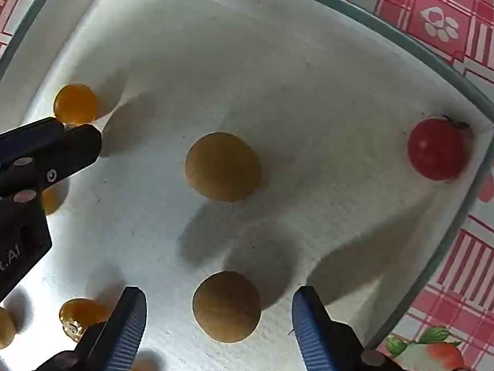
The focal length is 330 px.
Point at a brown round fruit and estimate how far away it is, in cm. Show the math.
Pixel: (227, 306)
Edge pixels: (203, 282), (252, 331)
Size in the image = √((252 - 203)² + (331 - 282)²) = 69 px
Actual size ≈ 2.6 cm
Distance from the camera = focal length · actual size / size in the image = 330 · 2.6 / 69 = 12.4 cm
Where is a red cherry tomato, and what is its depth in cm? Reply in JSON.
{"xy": [437, 140], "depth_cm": 9.6}
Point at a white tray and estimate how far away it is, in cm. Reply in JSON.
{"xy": [191, 43], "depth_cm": 13.8}
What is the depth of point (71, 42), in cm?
15.9
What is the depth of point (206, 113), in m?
0.136
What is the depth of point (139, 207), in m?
0.145
